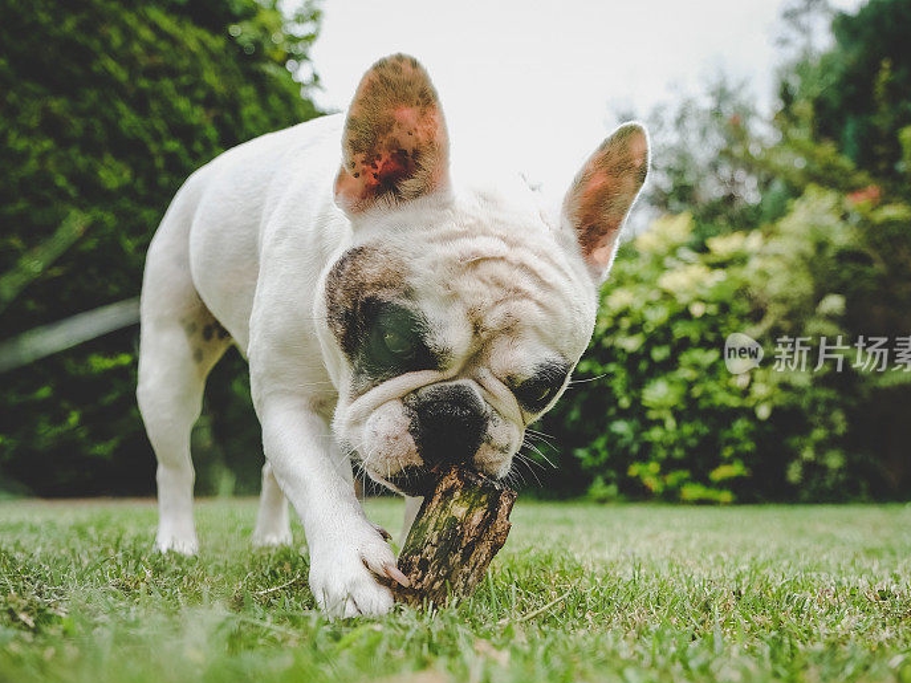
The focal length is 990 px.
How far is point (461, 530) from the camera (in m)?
0.482
